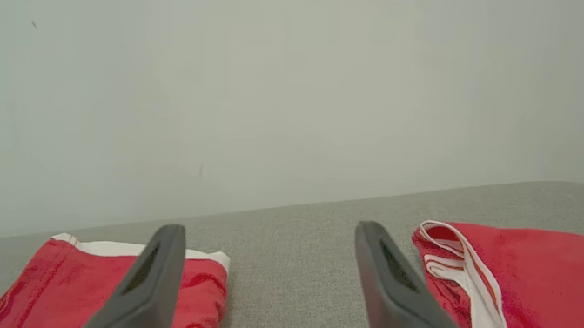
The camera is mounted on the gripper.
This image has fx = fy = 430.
does pixel (427, 262) sit closer to the lens than pixel (16, 130) does -> yep
Estimate the distance from the camera to pixel (54, 187). -> 68.7 centimeters
Pick the farther one: pixel (220, 211) or pixel (460, 190). -> pixel (220, 211)
How far is pixel (202, 208) from where the picture was taken? -> 69.1 centimeters
In this picture, how far from the camera is pixel (12, 32)? -> 61.8 centimeters
If you stretched a string from pixel (202, 208) straight to pixel (427, 262), how long would it be? -> 45.5 centimeters
